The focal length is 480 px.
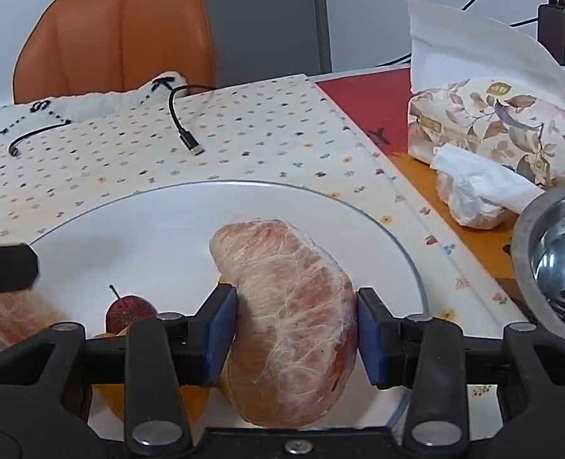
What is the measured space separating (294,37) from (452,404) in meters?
1.83

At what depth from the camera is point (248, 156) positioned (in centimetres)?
39.0

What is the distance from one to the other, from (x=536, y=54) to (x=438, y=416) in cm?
25.6

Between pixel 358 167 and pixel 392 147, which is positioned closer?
pixel 358 167

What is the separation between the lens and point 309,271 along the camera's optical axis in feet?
0.43

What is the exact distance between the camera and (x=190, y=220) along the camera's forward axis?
0.26 m

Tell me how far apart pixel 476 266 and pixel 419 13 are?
171 millimetres

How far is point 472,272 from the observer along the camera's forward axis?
0.23 meters

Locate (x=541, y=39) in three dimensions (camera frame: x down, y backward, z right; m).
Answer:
(-0.208, -0.448, 0.292)

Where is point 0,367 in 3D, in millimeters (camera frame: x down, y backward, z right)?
(26, -73, -51)

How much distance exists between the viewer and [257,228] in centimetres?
14.7

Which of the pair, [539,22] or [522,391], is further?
[539,22]

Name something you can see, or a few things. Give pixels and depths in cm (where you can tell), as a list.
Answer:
- tissue pack (502, 124): 27.1 cm
- small red fruit (130, 313)
- plate (169, 217): 26.4 cm

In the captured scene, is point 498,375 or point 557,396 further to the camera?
point 498,375

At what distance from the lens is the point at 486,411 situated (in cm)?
15.6

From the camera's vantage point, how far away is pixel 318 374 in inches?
4.50

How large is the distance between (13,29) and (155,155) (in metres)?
1.47

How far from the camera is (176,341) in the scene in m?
0.10
